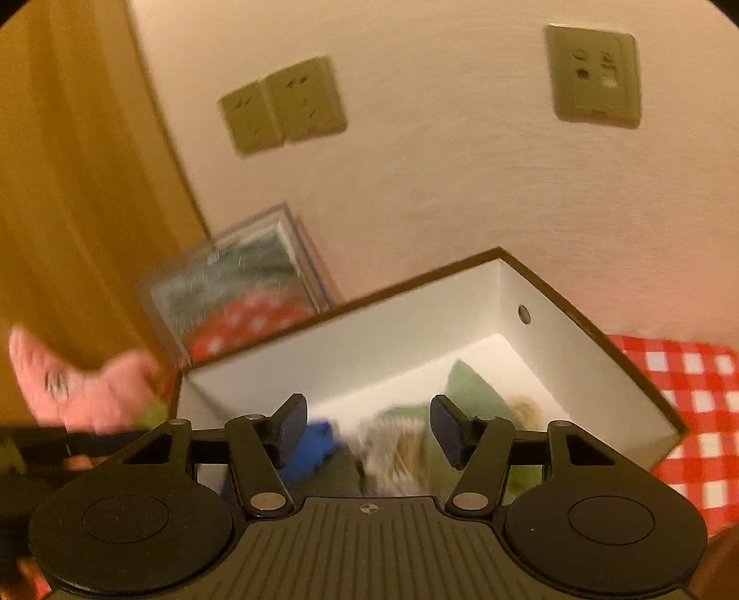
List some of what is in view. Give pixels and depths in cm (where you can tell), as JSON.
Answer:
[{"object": "barcode", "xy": [393, 443], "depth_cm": 26.2}, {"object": "green soft toy", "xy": [467, 387]}]

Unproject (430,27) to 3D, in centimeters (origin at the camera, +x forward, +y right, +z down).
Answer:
(22.3, 5.6, -26.1)

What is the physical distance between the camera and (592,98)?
0.204 meters

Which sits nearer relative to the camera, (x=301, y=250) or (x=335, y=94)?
(x=335, y=94)

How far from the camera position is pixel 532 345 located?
0.320 meters

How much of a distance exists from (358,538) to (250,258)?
1.294ft

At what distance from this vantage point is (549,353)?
0.291 m

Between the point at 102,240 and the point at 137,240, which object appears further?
the point at 137,240

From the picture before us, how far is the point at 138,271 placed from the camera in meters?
0.420

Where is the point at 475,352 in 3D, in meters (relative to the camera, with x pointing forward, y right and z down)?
(0.372, 0.120, 0.037)

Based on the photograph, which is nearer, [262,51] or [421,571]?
[421,571]

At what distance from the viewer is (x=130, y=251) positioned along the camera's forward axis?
40.2cm

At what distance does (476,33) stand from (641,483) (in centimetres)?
32.8

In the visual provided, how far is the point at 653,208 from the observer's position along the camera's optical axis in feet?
0.776

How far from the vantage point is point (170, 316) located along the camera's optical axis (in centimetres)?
37.3

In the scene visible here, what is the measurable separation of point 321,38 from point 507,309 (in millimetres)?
345

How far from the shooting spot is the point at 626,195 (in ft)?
0.806

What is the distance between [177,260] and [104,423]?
21.0 cm
